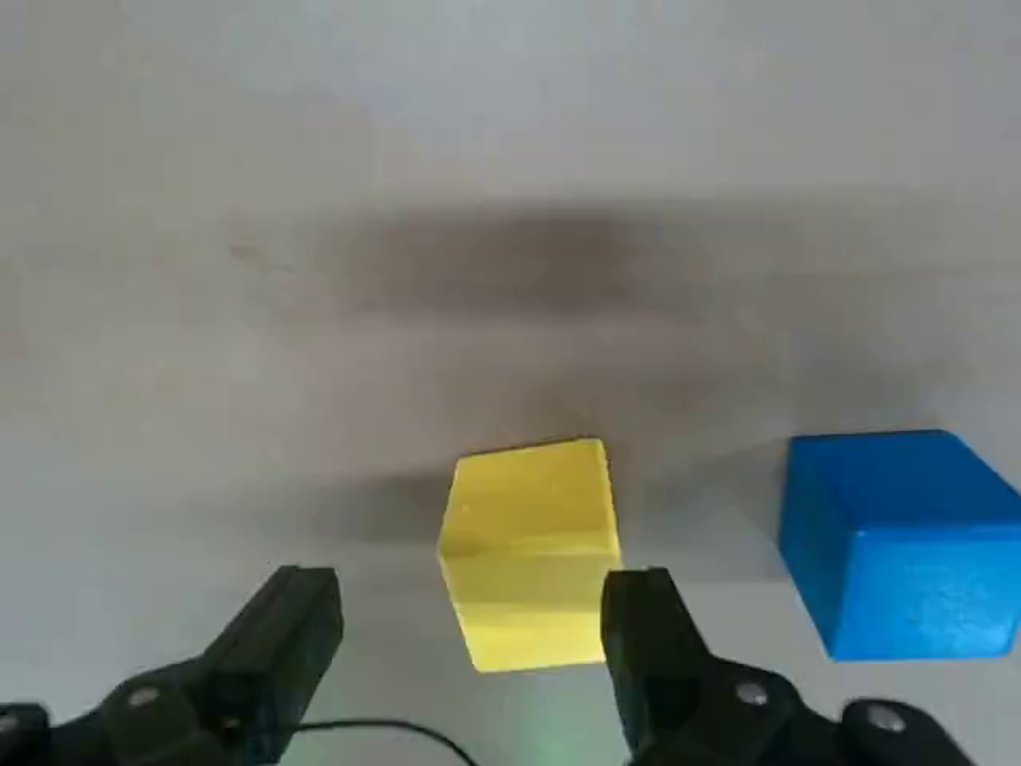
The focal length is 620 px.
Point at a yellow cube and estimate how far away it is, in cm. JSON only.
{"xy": [530, 549], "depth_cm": 16.2}
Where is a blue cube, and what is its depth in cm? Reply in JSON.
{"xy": [895, 543], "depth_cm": 15.8}
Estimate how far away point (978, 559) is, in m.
0.158
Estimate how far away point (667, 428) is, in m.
0.201
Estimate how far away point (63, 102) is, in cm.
16.6
